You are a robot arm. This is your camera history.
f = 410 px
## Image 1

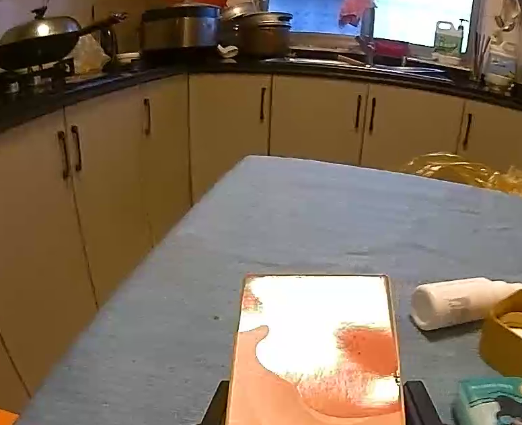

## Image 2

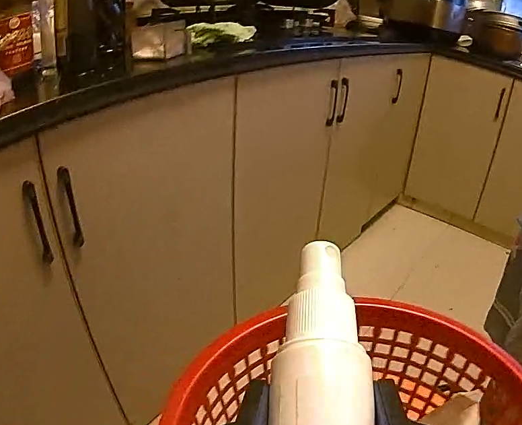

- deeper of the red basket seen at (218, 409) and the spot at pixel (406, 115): The spot at pixel (406, 115).
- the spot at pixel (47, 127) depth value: 493 mm.
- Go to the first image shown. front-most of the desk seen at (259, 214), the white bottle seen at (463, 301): The white bottle.
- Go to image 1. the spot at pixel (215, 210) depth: 409 mm.
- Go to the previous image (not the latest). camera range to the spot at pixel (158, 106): 1458 mm.
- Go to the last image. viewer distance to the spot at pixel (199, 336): 944 mm.
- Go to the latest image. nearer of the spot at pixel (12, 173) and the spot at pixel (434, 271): The spot at pixel (12, 173).
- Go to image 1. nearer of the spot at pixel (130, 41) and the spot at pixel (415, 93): The spot at pixel (415, 93).
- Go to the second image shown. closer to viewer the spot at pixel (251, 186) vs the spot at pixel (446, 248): The spot at pixel (251, 186).
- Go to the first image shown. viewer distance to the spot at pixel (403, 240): 363 mm.
